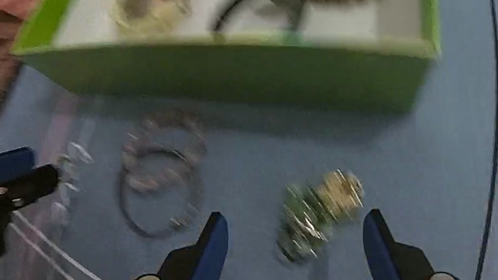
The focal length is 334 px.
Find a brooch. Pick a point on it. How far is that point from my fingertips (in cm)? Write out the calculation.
Where the fingertips would meet: pixel (300, 227), depth ≈ 12.9 cm
Brooch: pixel (321, 215), depth ≈ 17.4 cm
Ahead = object depth - fingertip depth = 17.4 - 12.9 = 4.5 cm
Right of the fingertips ≈ 1.2 cm
Down from the fingertips ≈ 0.6 cm
Straight-line distance = √(ahead² + right² + down²) = √(4.5² + 1.2² + 0.6²) = 4.7 cm
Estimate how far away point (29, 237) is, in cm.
20.4
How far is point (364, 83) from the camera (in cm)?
16.0
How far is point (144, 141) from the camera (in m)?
0.213
